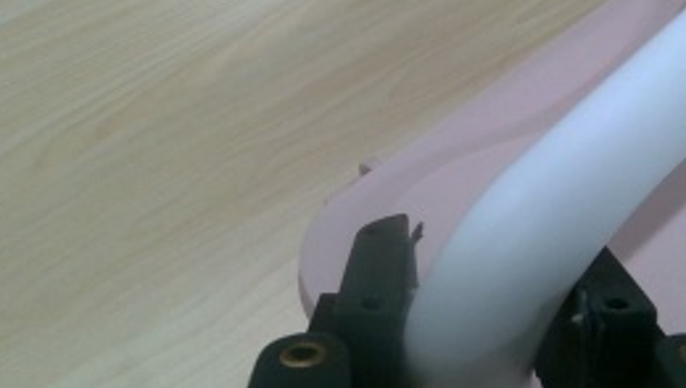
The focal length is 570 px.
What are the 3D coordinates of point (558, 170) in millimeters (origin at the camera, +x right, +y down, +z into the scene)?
(30, -3, 78)

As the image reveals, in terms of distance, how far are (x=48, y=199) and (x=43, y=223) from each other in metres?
0.01

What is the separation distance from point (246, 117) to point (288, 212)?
63mm

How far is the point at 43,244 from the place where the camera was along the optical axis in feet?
1.03

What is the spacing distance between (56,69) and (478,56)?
24.6 centimetres

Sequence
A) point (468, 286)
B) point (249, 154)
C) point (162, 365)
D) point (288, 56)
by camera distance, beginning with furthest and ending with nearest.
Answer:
point (288, 56) → point (249, 154) → point (162, 365) → point (468, 286)

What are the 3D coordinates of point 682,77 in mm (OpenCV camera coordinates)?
(51, -18, 81)

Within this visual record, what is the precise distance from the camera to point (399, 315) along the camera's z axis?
0.08 m

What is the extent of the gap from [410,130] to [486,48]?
7.6 centimetres

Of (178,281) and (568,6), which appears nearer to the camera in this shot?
(178,281)

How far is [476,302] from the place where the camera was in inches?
3.10

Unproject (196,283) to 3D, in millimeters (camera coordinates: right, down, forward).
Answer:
(-74, 47, 305)

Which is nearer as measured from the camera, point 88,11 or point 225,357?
point 225,357

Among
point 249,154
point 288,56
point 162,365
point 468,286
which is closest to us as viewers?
point 468,286

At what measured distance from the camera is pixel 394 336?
0.08m

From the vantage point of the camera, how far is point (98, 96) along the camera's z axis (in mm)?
345

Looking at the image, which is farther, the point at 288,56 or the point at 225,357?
the point at 288,56

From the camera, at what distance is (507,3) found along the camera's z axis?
367 mm

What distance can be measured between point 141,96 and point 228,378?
0.548 ft

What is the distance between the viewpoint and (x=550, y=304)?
8.1 cm

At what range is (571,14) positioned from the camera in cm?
36.3

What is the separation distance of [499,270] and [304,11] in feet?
1.04

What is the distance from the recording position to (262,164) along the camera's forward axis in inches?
12.96
